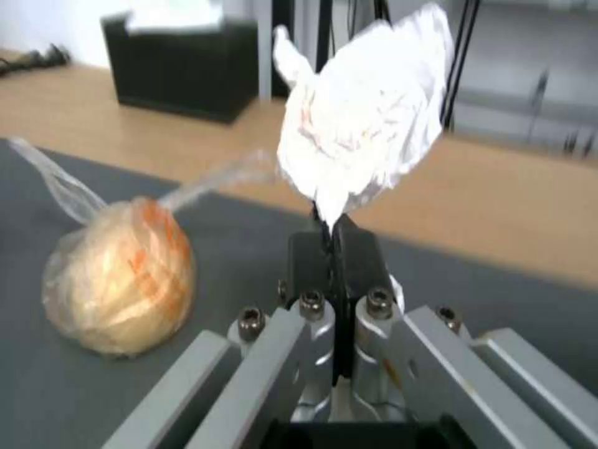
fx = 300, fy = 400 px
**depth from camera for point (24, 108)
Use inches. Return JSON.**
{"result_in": 18.1}

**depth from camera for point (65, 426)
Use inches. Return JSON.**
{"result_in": 6.7}

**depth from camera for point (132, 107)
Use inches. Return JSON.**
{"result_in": 19.6}

